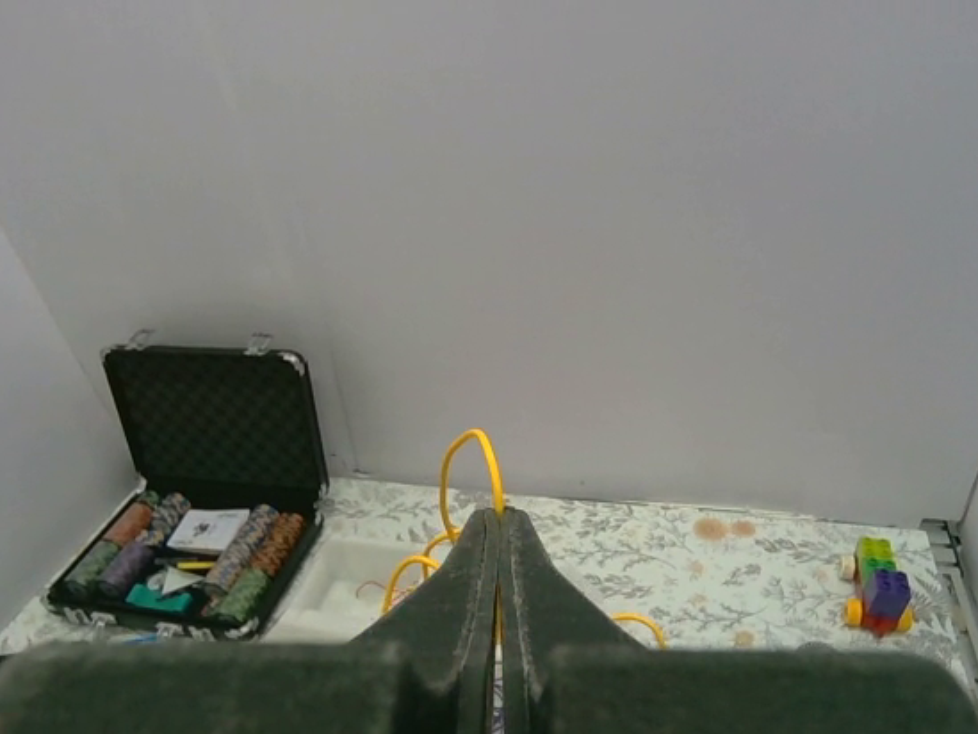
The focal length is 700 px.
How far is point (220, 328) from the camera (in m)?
0.929
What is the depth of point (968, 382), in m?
0.733
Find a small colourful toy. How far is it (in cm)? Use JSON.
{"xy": [880, 610], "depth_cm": 70.9}
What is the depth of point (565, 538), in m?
0.888
